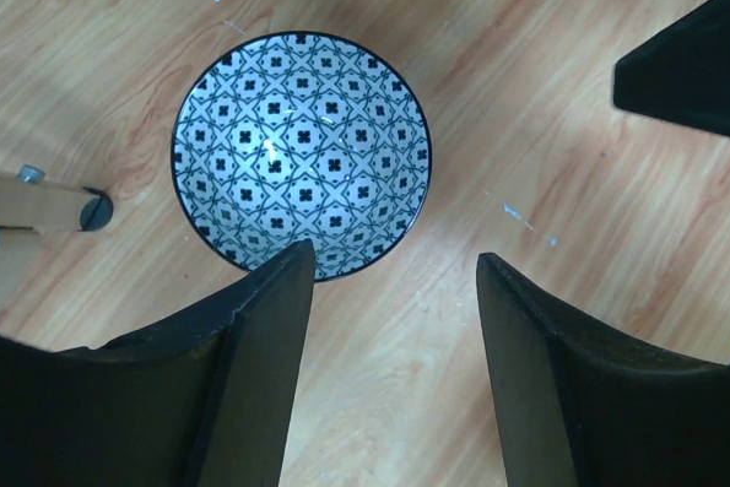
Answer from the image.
how far left-right is the blue-patterned bowl at (302, 140) relative to the hand
No need to be exact.
Left 5 cm.
How far must I push the gripper forward so the fingertips line up with the blue-patterned bowl at (302, 140)? No need to be exact.
11 cm.
